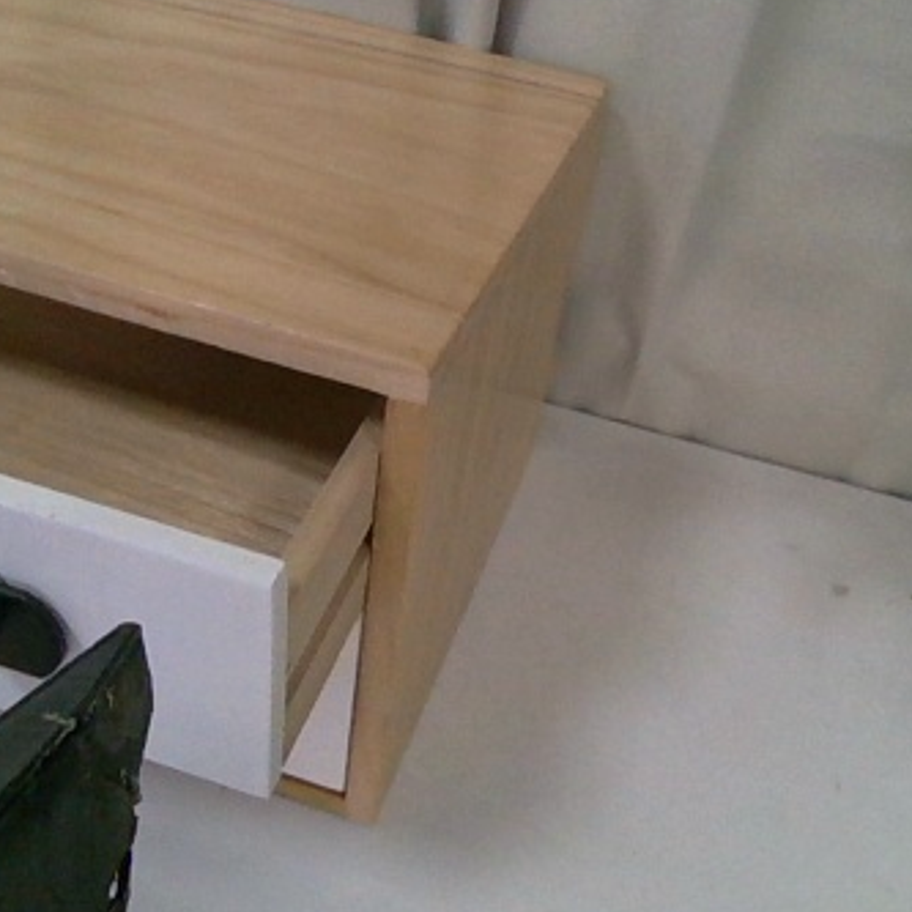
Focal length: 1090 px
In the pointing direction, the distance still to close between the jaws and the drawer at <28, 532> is 12 centimetres.
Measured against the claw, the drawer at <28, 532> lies left.
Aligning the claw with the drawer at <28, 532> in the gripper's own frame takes 11 centimetres left and 8 centimetres down.
